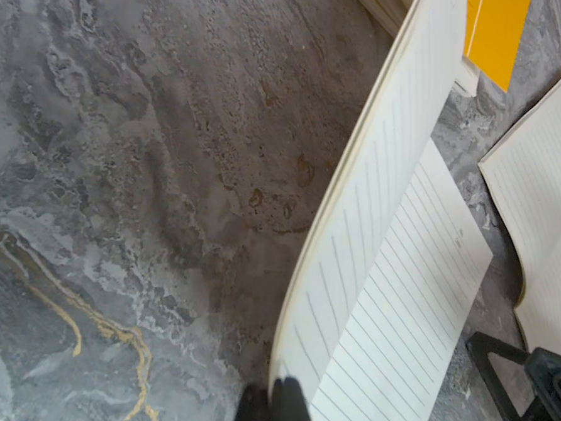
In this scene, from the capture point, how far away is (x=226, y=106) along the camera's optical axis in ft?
0.618

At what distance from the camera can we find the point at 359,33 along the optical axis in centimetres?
23.9

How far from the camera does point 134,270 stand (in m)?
0.169

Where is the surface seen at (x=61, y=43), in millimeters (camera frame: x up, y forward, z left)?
(56, 144, 79)

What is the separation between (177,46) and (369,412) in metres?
0.219

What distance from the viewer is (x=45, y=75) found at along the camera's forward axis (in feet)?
0.468

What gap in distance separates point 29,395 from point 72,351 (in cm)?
1.7

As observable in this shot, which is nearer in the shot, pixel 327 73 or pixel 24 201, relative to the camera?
pixel 24 201

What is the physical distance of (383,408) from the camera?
0.892 feet

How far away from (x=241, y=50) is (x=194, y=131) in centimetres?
4.4

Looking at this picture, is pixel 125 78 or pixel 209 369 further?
pixel 209 369

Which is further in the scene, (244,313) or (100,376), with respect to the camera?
(244,313)

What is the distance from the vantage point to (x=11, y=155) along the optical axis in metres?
0.139

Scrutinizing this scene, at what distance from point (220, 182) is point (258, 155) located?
0.077ft

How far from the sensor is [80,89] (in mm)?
150

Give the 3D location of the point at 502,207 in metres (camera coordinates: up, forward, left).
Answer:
(0.004, 0.346, -0.178)

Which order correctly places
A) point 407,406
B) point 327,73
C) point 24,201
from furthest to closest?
point 407,406, point 327,73, point 24,201

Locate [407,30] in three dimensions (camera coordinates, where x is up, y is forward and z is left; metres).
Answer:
(0.054, 0.131, -0.041)

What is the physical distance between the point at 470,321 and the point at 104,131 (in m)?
0.297

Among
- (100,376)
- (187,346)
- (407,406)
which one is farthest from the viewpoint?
(407,406)

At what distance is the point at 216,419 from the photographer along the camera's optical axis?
0.199m

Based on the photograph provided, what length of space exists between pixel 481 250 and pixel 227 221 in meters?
0.237

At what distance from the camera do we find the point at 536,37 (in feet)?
1.281
